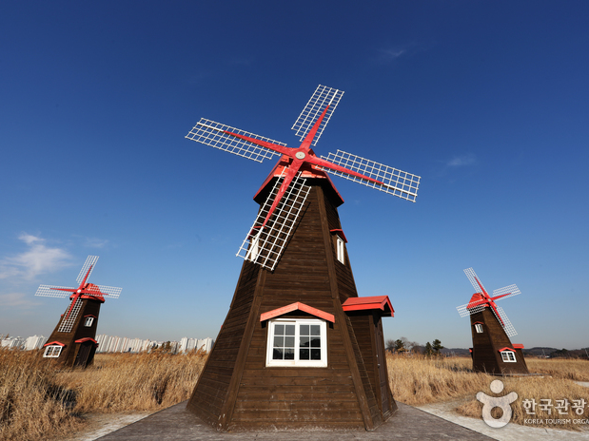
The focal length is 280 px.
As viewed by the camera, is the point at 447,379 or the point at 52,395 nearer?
the point at 52,395

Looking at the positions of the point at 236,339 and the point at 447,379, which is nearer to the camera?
the point at 236,339

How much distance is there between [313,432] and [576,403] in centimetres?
868

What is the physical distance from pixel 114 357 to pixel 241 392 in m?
9.27

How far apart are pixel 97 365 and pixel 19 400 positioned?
23.8m

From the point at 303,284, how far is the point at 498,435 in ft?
19.8

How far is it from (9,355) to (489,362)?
2564 cm

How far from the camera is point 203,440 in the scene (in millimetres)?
5957

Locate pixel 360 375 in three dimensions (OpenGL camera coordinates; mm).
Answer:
(1727, -4068, -7338)

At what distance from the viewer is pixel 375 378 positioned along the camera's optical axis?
320 inches

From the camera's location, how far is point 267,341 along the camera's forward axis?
24.7 ft

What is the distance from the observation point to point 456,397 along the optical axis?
1308cm

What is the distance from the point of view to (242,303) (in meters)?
9.01

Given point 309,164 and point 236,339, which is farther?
point 309,164

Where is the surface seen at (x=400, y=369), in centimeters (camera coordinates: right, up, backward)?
(572, -805, -1512)

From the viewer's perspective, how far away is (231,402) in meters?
6.81

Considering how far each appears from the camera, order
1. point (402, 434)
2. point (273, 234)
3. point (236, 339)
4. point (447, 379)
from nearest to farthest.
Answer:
point (402, 434) < point (236, 339) < point (273, 234) < point (447, 379)

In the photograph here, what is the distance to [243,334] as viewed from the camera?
764cm

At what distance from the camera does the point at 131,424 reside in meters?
7.30

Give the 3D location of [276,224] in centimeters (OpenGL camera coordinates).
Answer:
(-59, -16, -966)

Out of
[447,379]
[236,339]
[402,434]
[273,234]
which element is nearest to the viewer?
[402,434]

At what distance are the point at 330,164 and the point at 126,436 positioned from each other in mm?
9328

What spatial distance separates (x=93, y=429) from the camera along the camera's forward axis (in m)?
7.29
